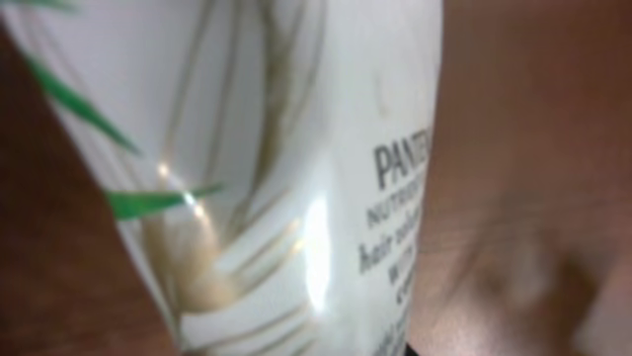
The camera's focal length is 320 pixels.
Question: Distance of the spot at 52,227 from the lens? Answer in a sentence.
Answer: The z-distance from the camera to the spot at 52,227 is 0.291 m.

Question: Report the depth value at the spot at 150,315. Answer in a sentence.
Answer: In camera coordinates, the spot at 150,315 has a depth of 0.300 m.

Question: I want to know how far the spot at 150,315 is from the spot at 46,267. Answer in a sentence.
Answer: A straight line from the spot at 150,315 to the spot at 46,267 would be 0.101 m long.

